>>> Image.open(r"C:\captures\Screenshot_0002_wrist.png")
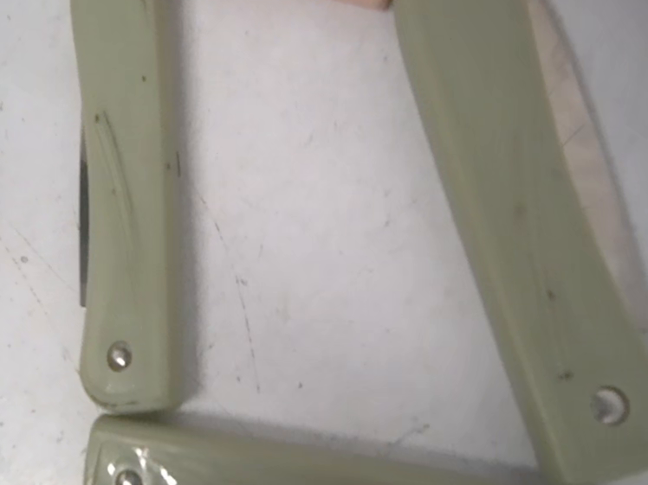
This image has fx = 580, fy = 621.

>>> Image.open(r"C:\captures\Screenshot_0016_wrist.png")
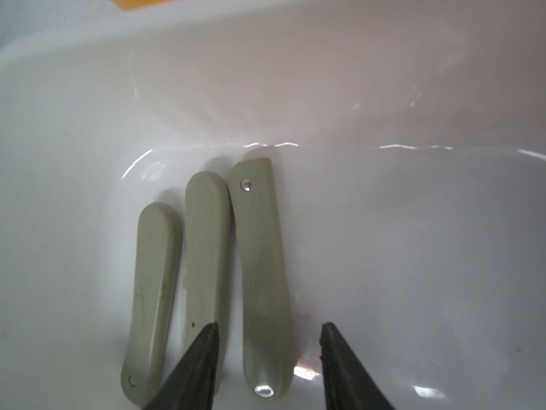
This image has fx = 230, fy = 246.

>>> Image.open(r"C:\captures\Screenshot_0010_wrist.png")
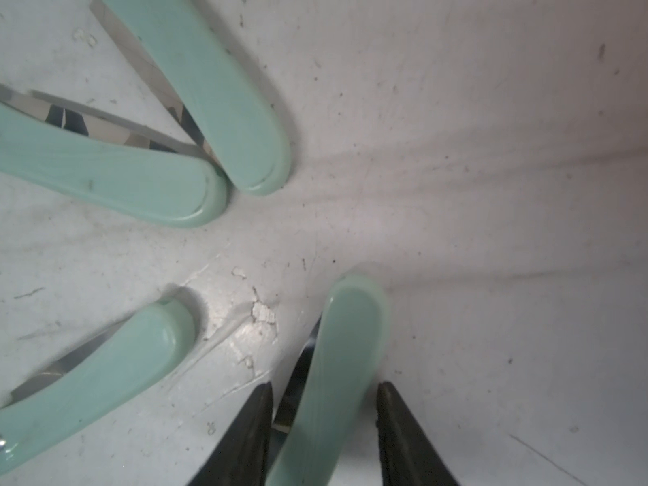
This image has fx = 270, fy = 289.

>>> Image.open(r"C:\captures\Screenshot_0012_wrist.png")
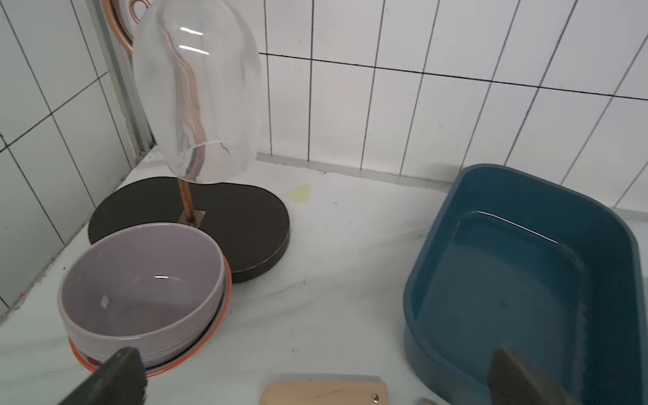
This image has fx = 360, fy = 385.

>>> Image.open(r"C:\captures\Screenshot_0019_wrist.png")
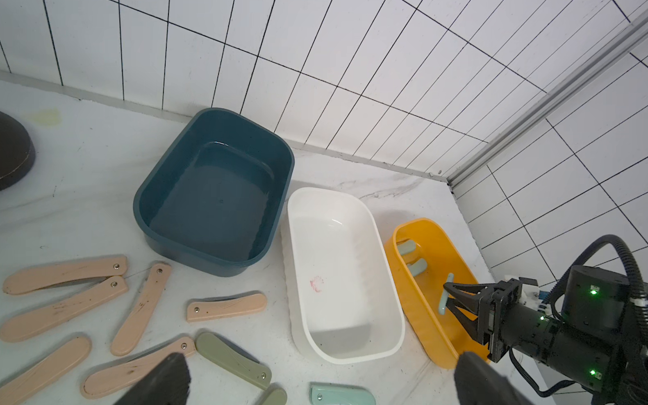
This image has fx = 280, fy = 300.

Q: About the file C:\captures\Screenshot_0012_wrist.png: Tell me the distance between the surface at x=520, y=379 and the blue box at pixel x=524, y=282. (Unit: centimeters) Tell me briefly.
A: It's about 33.0 centimetres.
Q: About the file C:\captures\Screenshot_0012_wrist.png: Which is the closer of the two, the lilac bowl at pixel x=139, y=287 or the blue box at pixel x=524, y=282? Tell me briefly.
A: The lilac bowl is closest.
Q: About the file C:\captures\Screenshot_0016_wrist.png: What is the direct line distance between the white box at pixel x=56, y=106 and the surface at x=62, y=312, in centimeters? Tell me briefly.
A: Looks like 9.0 centimetres.
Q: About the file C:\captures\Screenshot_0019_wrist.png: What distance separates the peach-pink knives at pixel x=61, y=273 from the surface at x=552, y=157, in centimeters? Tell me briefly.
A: approx 92.8 centimetres
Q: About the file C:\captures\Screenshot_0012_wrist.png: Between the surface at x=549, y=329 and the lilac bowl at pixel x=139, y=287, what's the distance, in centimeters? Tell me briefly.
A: Looks like 36.3 centimetres.
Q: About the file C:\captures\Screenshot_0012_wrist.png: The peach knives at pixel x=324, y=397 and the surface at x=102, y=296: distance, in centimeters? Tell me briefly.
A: Around 18.9 centimetres, point to point.
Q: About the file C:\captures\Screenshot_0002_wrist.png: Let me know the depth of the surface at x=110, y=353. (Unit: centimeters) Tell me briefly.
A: Approximately 11.2 centimetres.
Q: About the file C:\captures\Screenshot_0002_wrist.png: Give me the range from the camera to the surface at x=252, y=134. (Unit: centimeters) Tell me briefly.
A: Somewhere near 12.8 centimetres.
